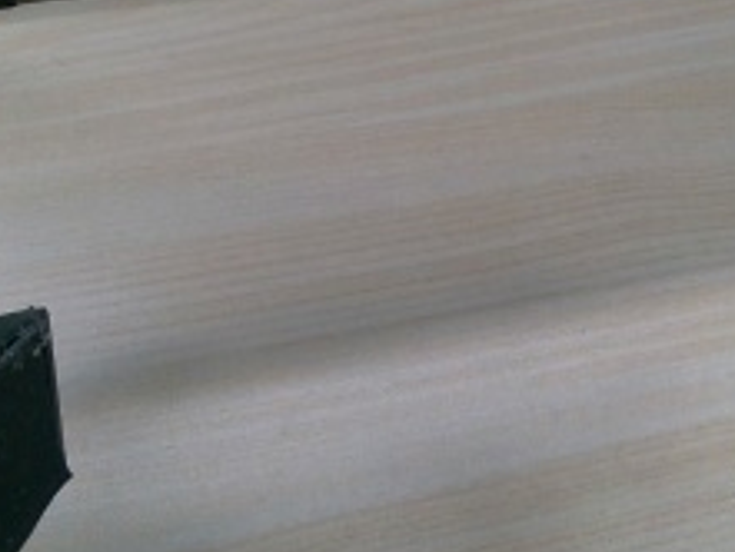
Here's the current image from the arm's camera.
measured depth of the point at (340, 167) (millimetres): 158
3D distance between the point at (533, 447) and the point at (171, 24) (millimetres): 125
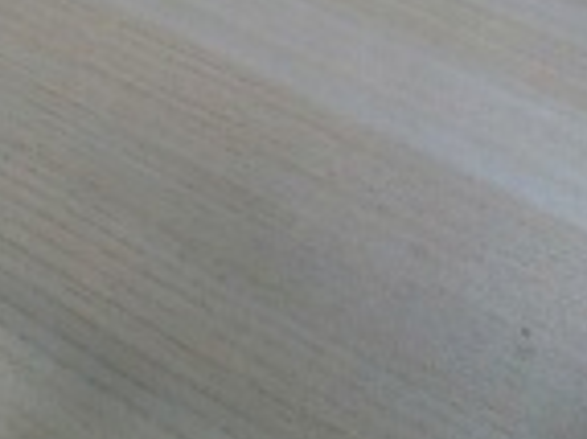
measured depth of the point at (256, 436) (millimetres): 106
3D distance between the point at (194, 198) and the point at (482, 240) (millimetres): 39
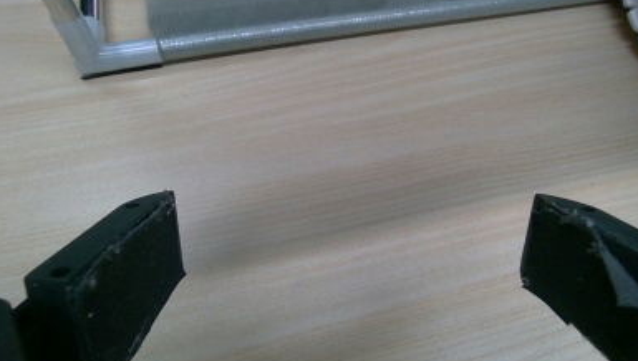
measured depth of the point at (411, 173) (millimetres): 155
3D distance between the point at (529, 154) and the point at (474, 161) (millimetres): 28
